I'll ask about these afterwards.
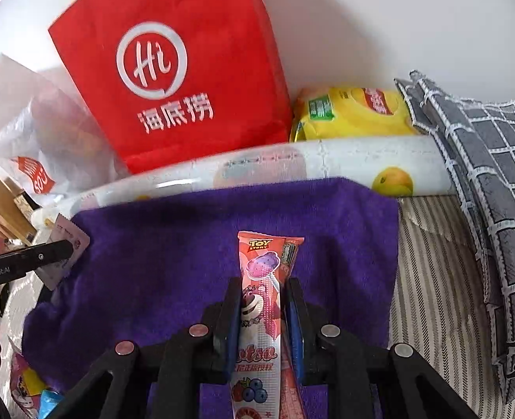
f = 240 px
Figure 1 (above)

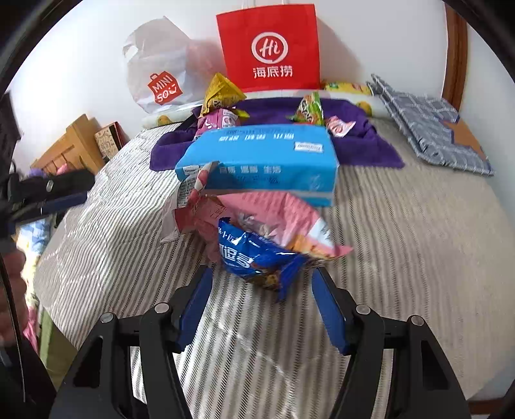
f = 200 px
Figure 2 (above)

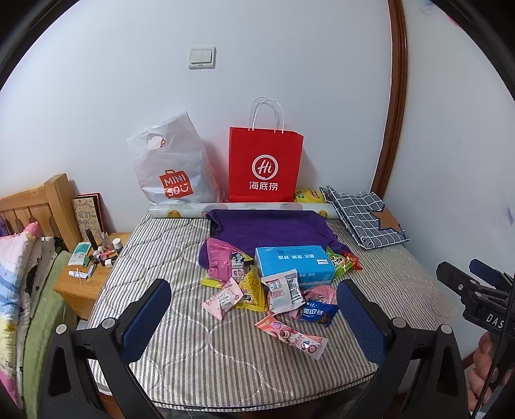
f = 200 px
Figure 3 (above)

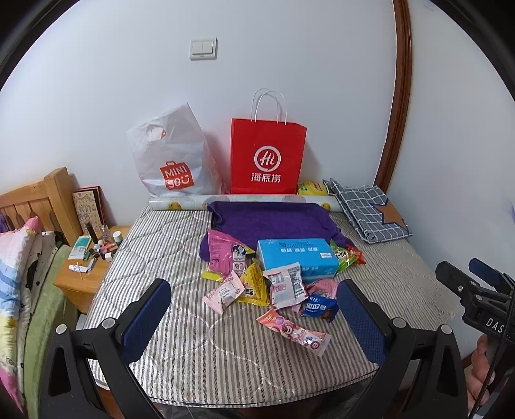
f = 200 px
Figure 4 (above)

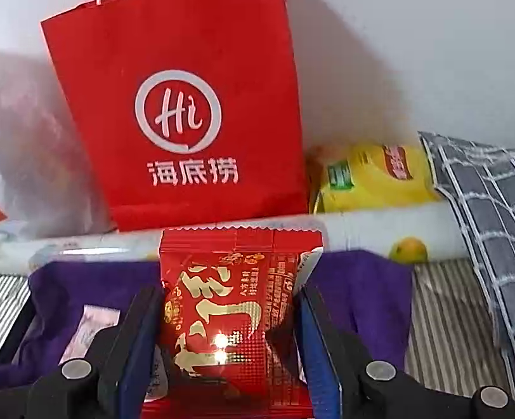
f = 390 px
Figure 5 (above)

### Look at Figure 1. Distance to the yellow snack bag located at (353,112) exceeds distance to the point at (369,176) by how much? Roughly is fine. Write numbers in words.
Five centimetres

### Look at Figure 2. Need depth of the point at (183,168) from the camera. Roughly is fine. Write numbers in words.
Eighteen centimetres

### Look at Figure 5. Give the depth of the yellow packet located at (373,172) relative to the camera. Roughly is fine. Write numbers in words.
Forty-two centimetres

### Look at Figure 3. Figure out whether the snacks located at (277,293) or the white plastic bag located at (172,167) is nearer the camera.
The snacks

